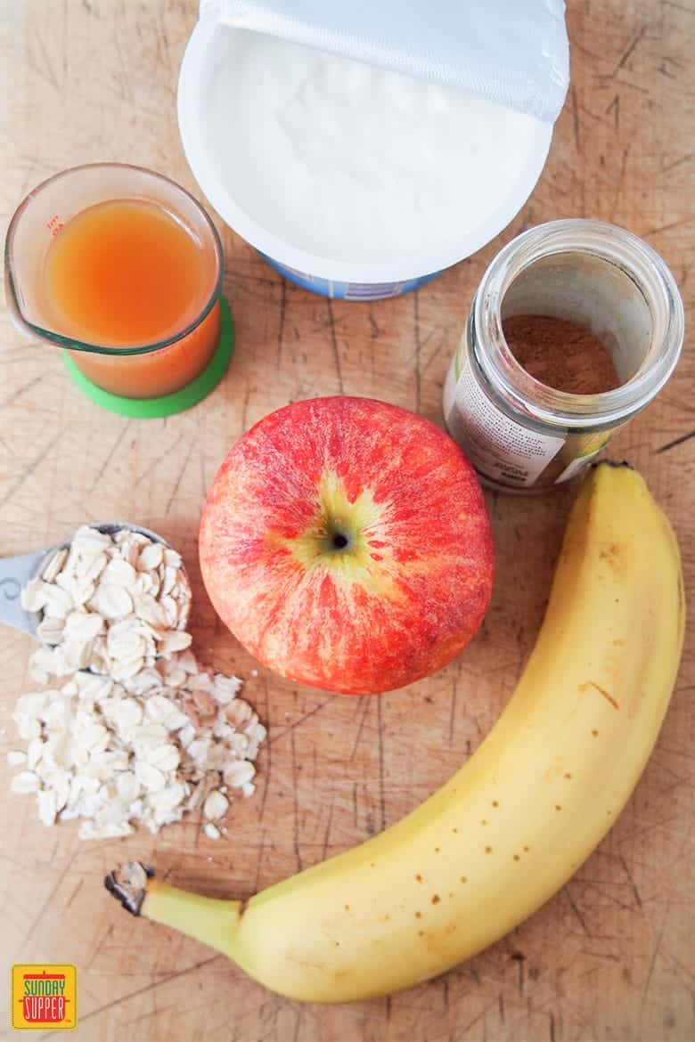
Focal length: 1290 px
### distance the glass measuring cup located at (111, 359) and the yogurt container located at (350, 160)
around 8.6 cm

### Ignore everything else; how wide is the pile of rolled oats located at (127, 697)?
around 6.4 cm

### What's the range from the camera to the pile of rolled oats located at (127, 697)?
around 37.1 cm

